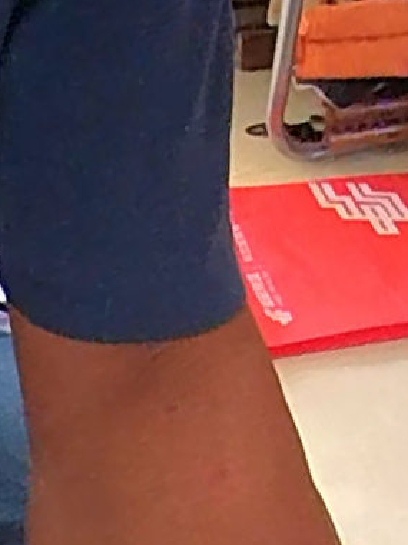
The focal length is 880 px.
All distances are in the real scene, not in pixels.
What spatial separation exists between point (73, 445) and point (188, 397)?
0.124 ft

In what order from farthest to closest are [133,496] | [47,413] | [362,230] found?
1. [362,230]
2. [47,413]
3. [133,496]

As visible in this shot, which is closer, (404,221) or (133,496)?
(133,496)

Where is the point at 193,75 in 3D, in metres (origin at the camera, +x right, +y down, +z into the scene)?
(-0.003, -0.059, 0.262)

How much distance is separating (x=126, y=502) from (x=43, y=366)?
0.200ft

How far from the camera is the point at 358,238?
41.99 inches

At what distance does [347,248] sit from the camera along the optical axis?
1.057 metres

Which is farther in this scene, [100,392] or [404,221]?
[404,221]

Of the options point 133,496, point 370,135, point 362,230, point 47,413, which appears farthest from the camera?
point 370,135

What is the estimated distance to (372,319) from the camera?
0.983 metres

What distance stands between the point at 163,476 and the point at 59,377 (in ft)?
0.174

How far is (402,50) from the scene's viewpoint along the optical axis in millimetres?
1162

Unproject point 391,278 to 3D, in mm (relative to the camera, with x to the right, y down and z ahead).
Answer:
(213, 7, 990)

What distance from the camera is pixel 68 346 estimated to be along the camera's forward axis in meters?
0.281

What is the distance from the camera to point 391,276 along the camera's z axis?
99.1 cm

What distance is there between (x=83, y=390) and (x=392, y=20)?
3.317ft

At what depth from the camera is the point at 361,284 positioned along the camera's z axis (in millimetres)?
1003

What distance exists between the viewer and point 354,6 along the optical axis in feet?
3.834

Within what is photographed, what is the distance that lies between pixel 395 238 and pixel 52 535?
85.4 cm

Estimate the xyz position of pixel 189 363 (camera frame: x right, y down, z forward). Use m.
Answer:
(-0.004, 0.028, 0.272)

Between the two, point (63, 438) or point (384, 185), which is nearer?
point (63, 438)

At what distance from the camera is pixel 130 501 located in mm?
248
